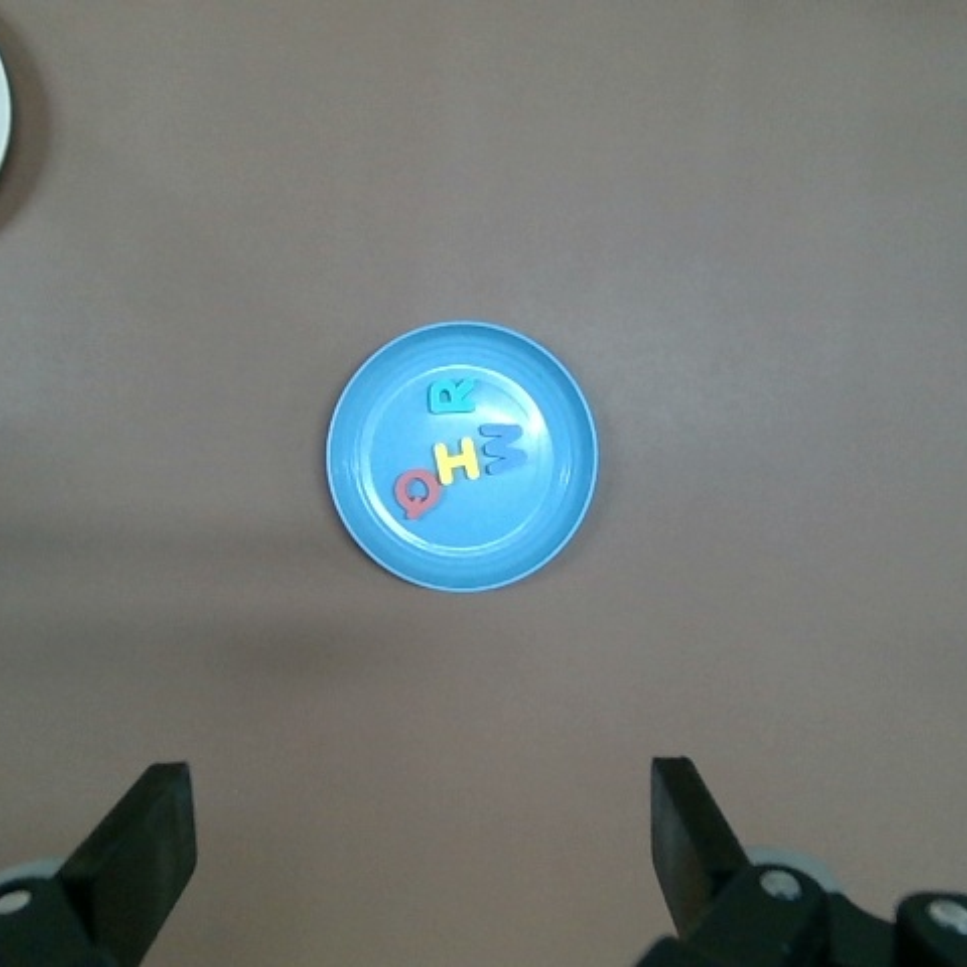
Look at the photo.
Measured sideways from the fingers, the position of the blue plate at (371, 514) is 0.06 m left.
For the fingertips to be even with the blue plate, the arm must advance 0.42 m.
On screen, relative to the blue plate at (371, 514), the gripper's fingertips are lower.
